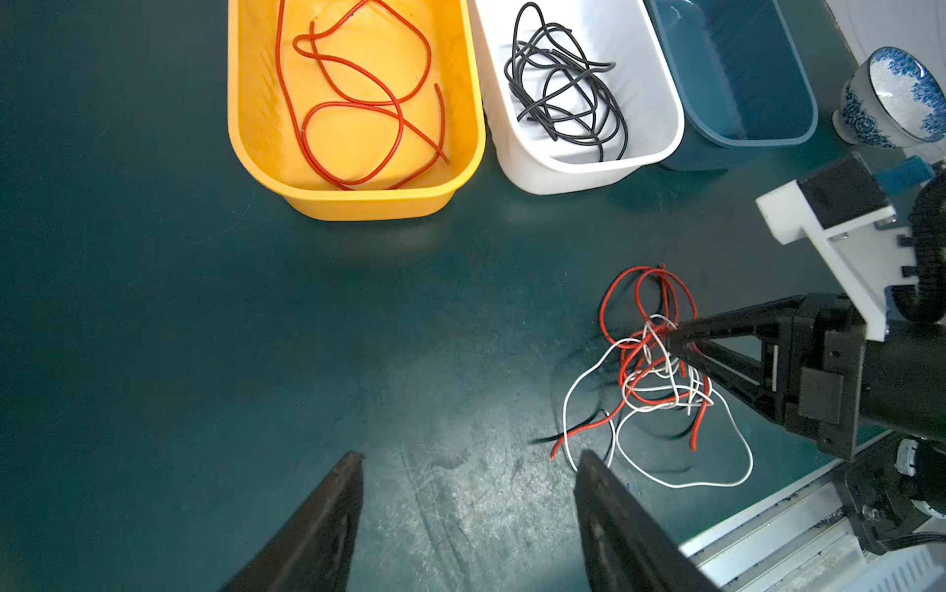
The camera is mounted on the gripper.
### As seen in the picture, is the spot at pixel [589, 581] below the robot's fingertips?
yes

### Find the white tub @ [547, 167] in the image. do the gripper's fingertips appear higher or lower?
lower

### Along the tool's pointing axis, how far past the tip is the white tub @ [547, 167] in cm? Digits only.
19.6

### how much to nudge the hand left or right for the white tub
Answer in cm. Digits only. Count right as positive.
6.3

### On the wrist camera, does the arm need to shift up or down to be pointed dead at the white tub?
up

